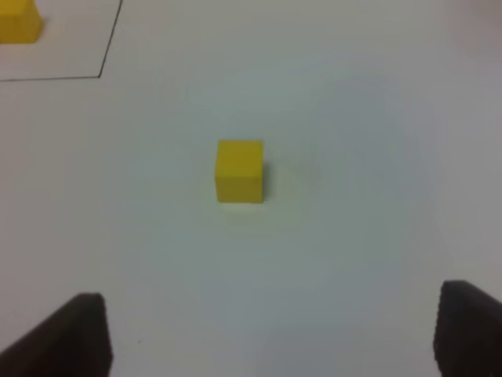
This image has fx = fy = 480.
> width of the yellow cube at [239, 160] in m? Answer in JSON.
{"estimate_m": 0.038}
> How far off is the yellow cube at [239, 160] from whoever took this picture in m? Answer in JSON.
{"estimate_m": 0.394}
